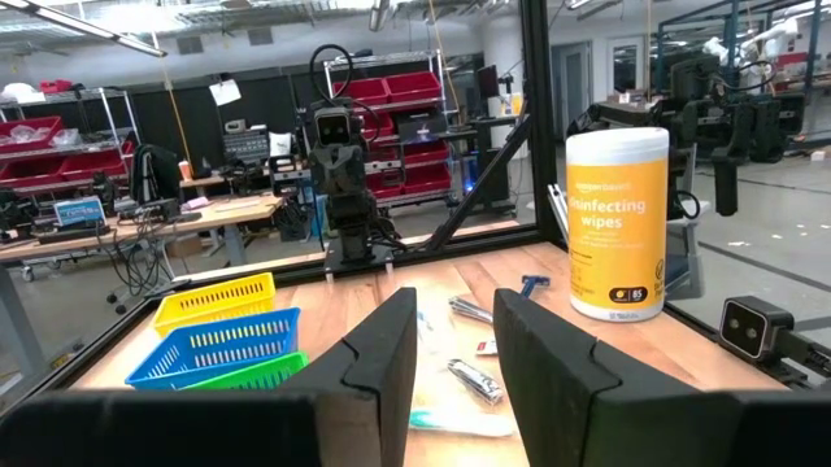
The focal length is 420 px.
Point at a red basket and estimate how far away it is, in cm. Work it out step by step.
Location: (413, 86)
Edges: (390, 89), (439, 83)
Span in pixels = sqrt((439 - 390)**2 + (89 - 83)**2) = 49 px
Real span ~ 50.8 cm
Depth = focal length * real span / span in pixels = 420 * 50.8 / 49 = 435.4 cm
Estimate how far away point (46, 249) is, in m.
1.824
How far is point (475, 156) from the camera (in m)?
4.191
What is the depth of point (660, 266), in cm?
45.7
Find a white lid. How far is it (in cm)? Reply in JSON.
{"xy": [625, 144], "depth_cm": 41.2}
